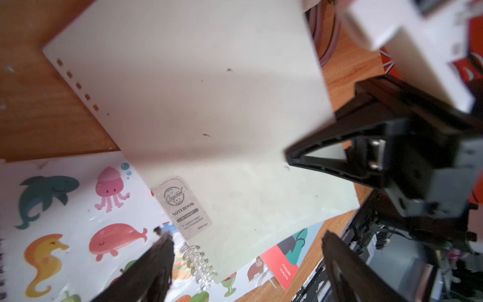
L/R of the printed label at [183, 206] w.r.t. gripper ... left
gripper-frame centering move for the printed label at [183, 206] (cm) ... left 6, then down 4
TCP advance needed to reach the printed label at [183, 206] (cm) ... 7
